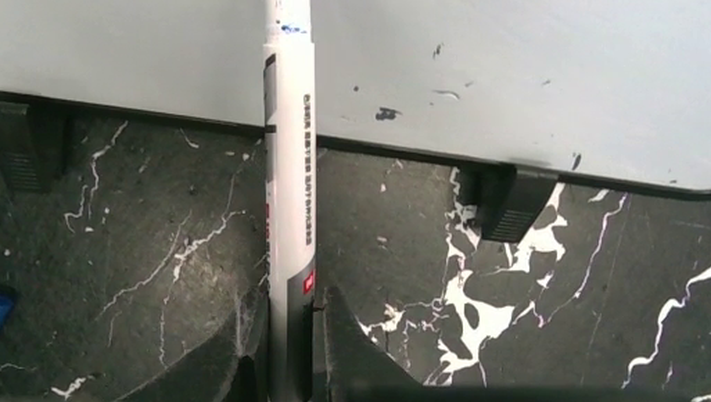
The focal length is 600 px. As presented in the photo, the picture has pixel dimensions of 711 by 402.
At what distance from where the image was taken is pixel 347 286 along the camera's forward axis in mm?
211

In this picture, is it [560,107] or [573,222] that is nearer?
[560,107]

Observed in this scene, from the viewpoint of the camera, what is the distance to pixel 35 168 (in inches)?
6.68

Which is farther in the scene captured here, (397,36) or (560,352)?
(560,352)

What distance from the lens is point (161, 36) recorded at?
0.145 m

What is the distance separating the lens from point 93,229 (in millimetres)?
200

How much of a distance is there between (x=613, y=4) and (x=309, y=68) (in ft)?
0.213

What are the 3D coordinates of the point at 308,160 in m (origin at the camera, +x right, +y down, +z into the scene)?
(-0.009, -0.008, 0.119)

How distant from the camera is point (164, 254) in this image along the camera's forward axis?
0.204m

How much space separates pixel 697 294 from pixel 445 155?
4.56 inches

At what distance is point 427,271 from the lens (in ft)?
0.697

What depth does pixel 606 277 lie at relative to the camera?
0.716ft

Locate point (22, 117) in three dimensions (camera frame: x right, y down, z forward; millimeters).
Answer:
(-90, -23, 157)

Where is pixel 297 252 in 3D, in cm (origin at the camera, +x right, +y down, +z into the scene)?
(-1.2, 1.1, 12.2)

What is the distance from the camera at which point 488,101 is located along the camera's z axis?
0.158 m

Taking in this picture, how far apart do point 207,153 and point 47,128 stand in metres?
0.050

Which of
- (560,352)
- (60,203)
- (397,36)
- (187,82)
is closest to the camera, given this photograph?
(397,36)

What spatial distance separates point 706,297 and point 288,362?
6.78 inches

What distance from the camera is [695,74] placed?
5.64 inches

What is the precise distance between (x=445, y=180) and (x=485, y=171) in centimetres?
1.4

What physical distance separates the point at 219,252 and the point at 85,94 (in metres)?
0.068

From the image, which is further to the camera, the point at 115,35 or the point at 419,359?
the point at 419,359

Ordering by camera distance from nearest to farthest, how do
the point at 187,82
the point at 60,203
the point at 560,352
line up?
the point at 187,82, the point at 60,203, the point at 560,352
